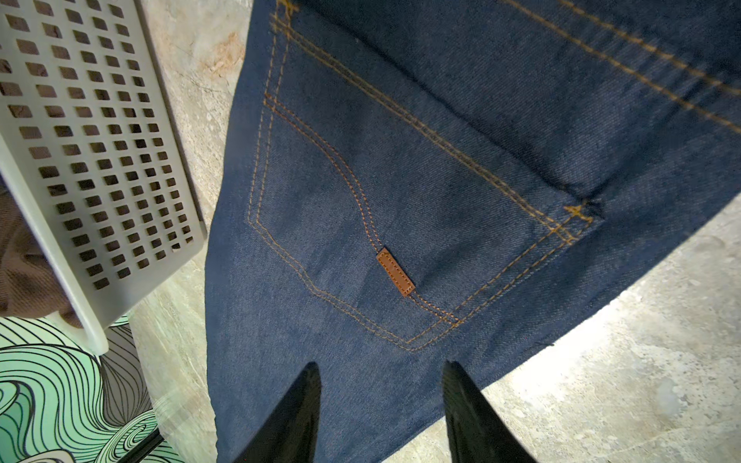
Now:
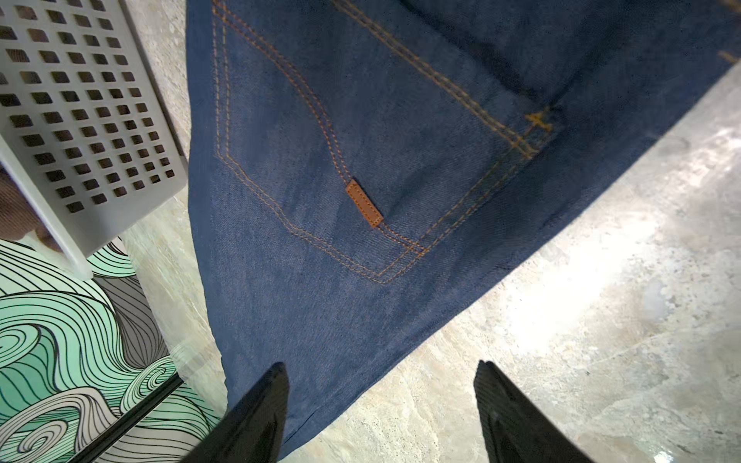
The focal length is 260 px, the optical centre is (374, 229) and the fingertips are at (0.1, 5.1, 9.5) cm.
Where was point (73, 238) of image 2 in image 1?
[94, 313]
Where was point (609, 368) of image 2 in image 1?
[630, 459]
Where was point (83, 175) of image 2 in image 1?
[112, 251]
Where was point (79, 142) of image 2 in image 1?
[113, 221]
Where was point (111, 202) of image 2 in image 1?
[134, 274]
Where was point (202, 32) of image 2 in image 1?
[248, 116]
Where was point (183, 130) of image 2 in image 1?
[206, 200]
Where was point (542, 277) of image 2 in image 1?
[559, 367]
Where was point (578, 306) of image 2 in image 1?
[596, 396]
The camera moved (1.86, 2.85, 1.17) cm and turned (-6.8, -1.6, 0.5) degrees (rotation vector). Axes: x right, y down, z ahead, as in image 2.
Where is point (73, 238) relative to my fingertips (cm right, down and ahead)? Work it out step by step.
In image 1: (94, 313)
Lens distortion: small
Corrected for the turn = (94, 313) rotated by (6.8, 1.6, -0.5) degrees = (118, 280)
Disparity in x = 118 - 73 = 45 px
Pixels from centre = 118 - 374 = -256 px
Depth = (focal length * move right - pixels from centre * move ahead) / disparity = (260 * 1.86 - (-256) * 1.17) / 45 = (483.6 - (-299.52)) / 45 = 783.12 / 45 = 17.4 cm
Right of the camera = (x - centre x) * depth / focal length = (73 - 374) * 17.4 / 260 = -20.1 cm
Down from the camera = (y - centre y) * depth / focal length = (238 - 229) * 17.4 / 260 = 0.6 cm
From the fingertips = (right, down, depth) - fingertips = (-20.1, 0.6, 17.4) - (0.1, 5.1, 9.5) = (-20.2, -4.5, 7.9) cm
Between the fingers? no
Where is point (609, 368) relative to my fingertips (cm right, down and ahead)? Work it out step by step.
In image 1: (630, 459)
Lens distortion: small, but non-square pixels can throw off triangulation
Estimated depth ~ 13.6 cm
Right of the camera ~ 12.3 cm
Down from the camera ~ 6.8 cm
From the fingertips = (right, down, depth) - fingertips = (12.3, 6.8, 13.6) - (0.1, 5.1, 9.5) = (12.2, 1.7, 4.1) cm
Between the fingers? no
